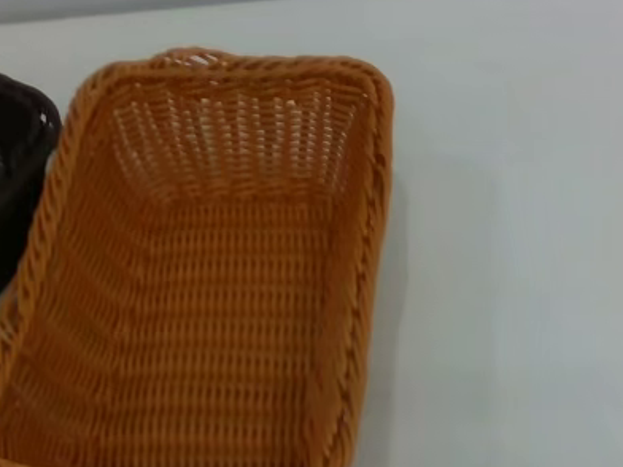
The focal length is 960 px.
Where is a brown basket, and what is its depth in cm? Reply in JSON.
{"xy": [178, 366], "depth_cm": 57.3}
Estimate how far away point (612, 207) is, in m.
0.587
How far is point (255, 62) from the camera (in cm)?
58.0
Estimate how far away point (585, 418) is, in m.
0.519
